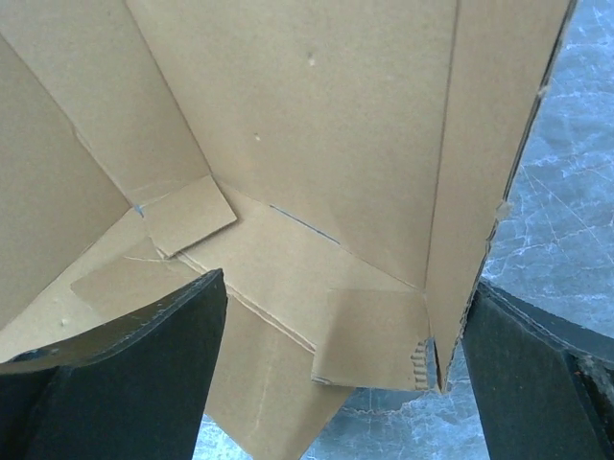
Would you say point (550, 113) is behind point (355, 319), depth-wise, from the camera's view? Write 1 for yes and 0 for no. 1
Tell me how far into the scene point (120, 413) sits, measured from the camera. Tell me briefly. Approximately 3.2 in.
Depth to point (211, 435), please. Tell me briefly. Around 9.1 in.
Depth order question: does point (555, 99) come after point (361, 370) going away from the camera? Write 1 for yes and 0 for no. 1
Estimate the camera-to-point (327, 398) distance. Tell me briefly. Point (327, 398) sits about 8.2 in away.
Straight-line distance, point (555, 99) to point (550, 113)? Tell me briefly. About 0.6 in.
